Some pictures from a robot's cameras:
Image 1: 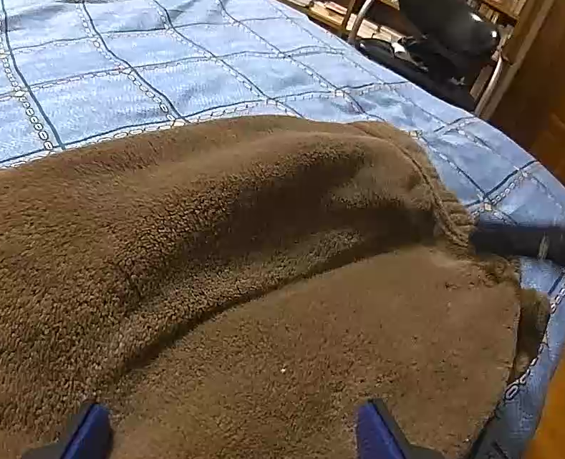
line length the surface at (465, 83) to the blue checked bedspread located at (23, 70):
1603 mm
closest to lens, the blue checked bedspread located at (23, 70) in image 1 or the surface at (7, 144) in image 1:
the surface at (7, 144) in image 1
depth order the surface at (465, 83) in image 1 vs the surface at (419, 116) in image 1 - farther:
the surface at (465, 83) in image 1
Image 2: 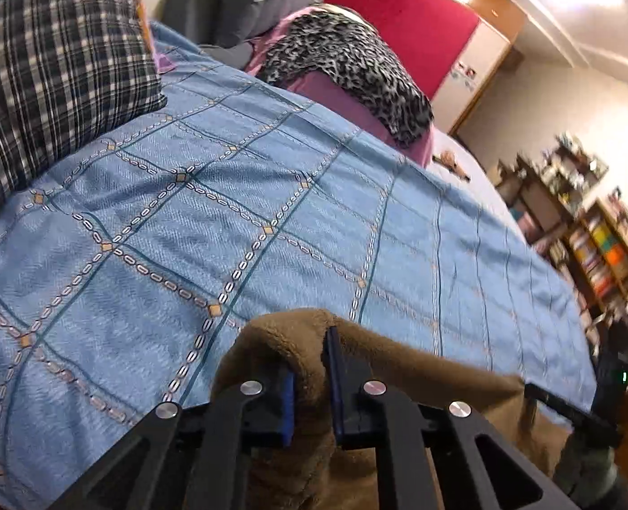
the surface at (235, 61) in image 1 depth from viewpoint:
576 mm
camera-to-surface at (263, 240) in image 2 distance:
315 mm
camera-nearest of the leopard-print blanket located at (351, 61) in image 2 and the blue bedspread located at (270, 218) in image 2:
the blue bedspread
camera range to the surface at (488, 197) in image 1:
482 mm
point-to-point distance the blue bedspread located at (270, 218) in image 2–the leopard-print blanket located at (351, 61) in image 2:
862 mm
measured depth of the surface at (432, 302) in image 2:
392 mm
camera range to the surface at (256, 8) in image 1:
786 mm
